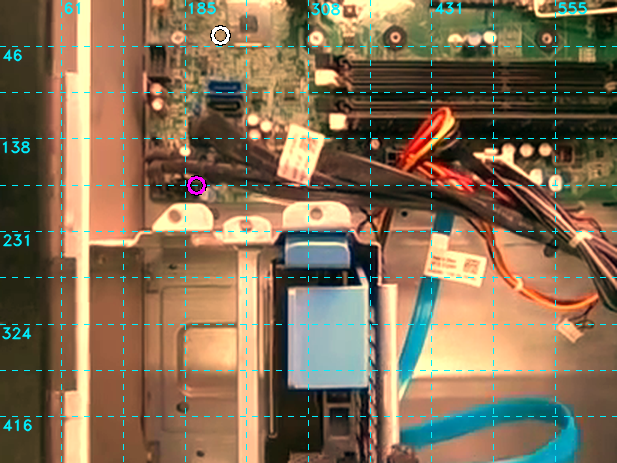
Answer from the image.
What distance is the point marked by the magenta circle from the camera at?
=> 11.7 inches
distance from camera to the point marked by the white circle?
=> 12.0 inches
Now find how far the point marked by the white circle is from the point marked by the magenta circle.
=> 2.9 inches
